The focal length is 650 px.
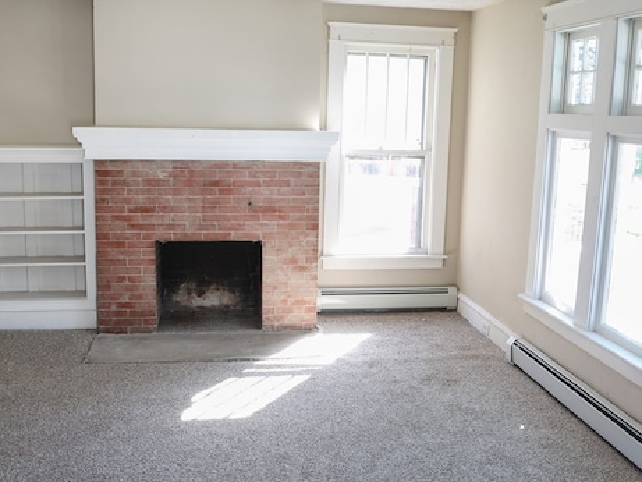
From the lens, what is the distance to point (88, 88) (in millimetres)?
5131

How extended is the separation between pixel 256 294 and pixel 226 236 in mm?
784

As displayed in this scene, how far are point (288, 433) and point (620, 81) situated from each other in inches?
104

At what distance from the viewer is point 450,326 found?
17.9ft

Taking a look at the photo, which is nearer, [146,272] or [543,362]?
[543,362]

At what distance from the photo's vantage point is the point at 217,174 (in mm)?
4993

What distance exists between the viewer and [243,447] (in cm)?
341

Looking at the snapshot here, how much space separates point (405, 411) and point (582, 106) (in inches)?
84.5

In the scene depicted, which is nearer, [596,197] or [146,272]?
[596,197]

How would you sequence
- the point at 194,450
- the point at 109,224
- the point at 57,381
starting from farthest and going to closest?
the point at 109,224
the point at 57,381
the point at 194,450

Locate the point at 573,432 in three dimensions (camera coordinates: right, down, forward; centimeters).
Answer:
(140, 107, 367)

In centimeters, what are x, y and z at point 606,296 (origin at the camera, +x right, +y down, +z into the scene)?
(165, 32, 380)

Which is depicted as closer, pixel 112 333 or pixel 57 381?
pixel 57 381

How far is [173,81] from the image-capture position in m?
4.89

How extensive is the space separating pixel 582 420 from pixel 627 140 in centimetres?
160

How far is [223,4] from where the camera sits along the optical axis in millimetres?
4856

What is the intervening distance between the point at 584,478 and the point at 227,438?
1813 millimetres

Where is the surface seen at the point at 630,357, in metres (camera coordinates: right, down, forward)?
(1.63, 0.61, 3.48)

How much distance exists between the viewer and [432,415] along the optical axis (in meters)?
3.83

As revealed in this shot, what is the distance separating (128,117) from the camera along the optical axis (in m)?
4.89

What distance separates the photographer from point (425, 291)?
5.82m

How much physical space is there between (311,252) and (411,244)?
1.12 meters

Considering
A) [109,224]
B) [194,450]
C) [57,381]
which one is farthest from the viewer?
[109,224]
